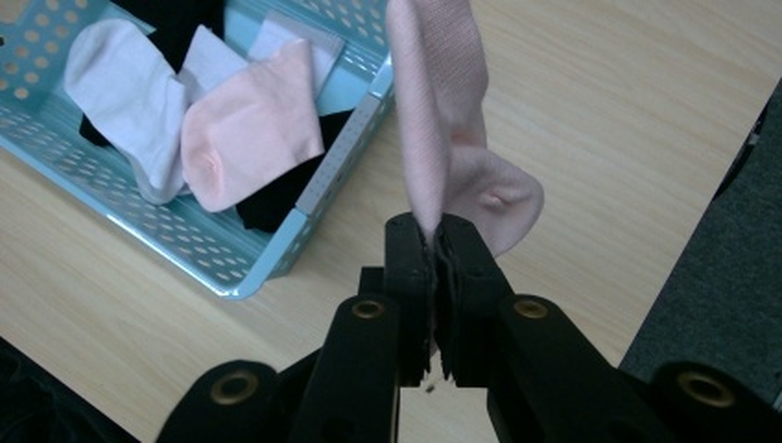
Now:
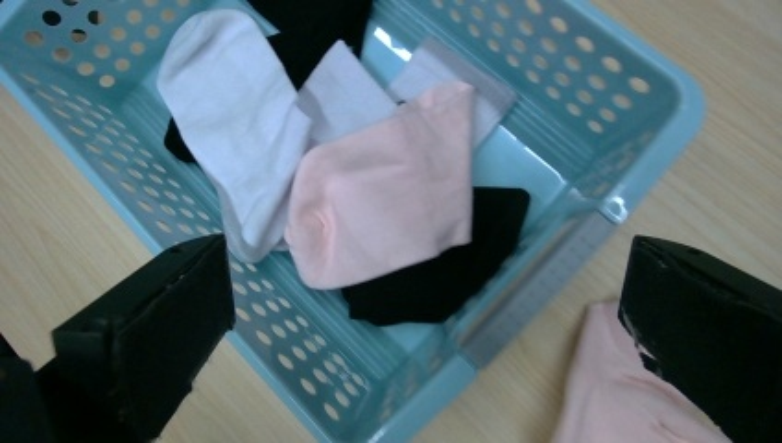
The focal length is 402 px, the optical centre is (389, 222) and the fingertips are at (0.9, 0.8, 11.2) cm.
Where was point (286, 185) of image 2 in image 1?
[177, 139]
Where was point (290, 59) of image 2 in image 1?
[166, 48]
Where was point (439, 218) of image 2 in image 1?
[293, 138]
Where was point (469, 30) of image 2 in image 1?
out of view
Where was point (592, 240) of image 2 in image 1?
[367, 112]
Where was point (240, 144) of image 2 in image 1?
[139, 119]
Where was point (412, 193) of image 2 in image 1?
[267, 123]
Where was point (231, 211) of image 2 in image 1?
[140, 169]
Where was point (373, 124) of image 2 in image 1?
[229, 78]
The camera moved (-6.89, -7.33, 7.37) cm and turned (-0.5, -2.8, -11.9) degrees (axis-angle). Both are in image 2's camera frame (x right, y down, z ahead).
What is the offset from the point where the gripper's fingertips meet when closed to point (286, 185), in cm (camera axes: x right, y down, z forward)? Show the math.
Same point in image 1: (177, 139)
Lens distortion: small
Without the rotation = (177, 139) rotated by (0.5, 2.8, 11.9) degrees = (222, 98)
Shift in y = 98 - 185 = -87 px
Pixels from centre = 98 - 222 = -124 px
Depth = (focal length * move down - pixels from centre * move ahead) / shift = (402 * (-7.33) - (-124) * 7.37) / (-87) = (-2946.66 - (-913.88)) / (-87) = -2032.78 / (-87) = 23.4 cm
Right of the camera = (x - centre x) * depth / focal length = (286 - 389) * 23.4 / 402 = -6.0 cm
Down from the camera = (y - centre y) * depth / focal length = (185 - 222) * 23.4 / 402 = -2.2 cm
From the fingertips = (right, down, depth) - fingertips = (-6.0, -2.2, 23.4) - (0.9, 0.8, 11.2) = (-6.9, -3.0, 12.2) cm
Between the fingers? no
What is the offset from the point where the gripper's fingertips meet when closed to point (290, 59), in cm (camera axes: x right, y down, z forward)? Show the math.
Same point in image 1: (166, 48)
Lens distortion: small
Without the rotation = (166, 48) rotated by (0.5, 2.8, 11.9) degrees = (230, 8)
Shift in x = 230 - 290 = -60 px
Pixels from centre = 230 - 389 = -159 px
Depth = (focal length * move right - pixels from centre * move ahead) / shift = (402 * (-6.89) - (-159) * 7.37) / (-60) = (-2769.78 - (-1171.83)) / (-60) = -1597.95 / (-60) = 26.6 cm
Right of the camera = (x - centre x) * depth / focal length = (290 - 389) * 26.6 / 402 = -6.6 cm
Down from the camera = (y - centre y) * depth / focal length = (59 - 222) * 26.6 / 402 = -10.8 cm
From the fingertips = (right, down, depth) - fingertips = (-6.6, -10.8, 26.6) - (0.9, 0.8, 11.2) = (-7.5, -11.6, 15.4) cm
Between the fingers? no
